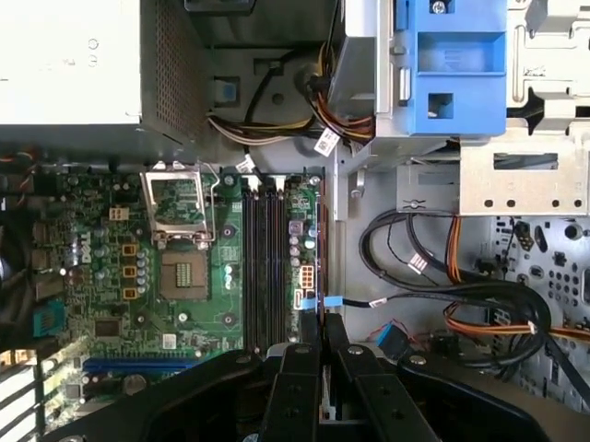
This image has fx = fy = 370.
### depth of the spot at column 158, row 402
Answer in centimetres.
About 8.6 centimetres

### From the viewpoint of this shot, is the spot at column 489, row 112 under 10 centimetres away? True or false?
False

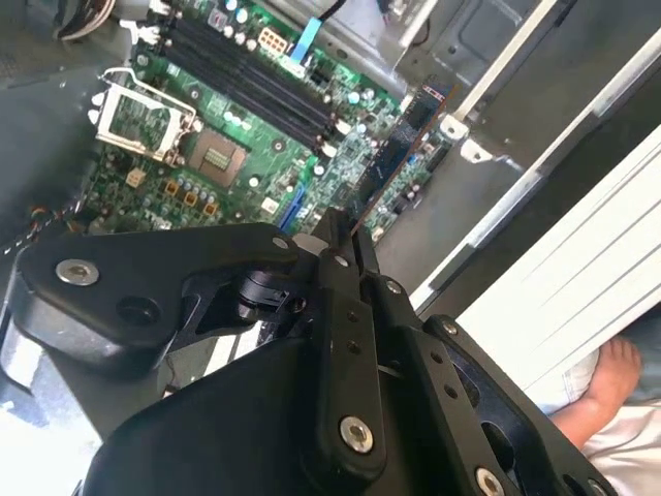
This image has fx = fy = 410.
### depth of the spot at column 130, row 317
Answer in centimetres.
About 6.8 centimetres

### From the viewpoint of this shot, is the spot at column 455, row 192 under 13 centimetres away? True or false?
False

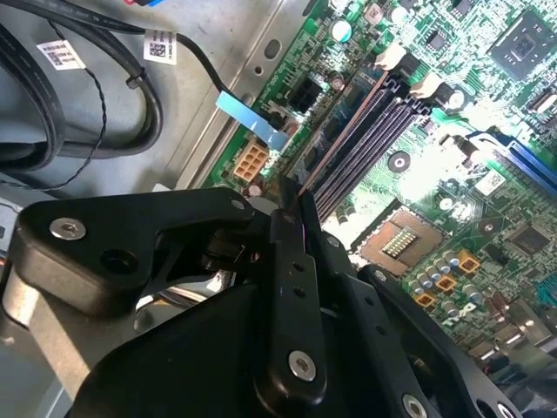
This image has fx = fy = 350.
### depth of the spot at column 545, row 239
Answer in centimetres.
About 20.8 centimetres

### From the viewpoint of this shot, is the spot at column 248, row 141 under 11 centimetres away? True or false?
False

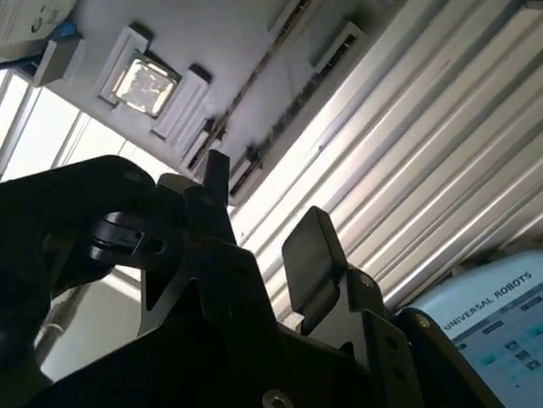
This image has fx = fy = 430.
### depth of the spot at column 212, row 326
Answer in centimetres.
About 7.4 centimetres

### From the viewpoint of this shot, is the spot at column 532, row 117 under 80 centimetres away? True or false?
True

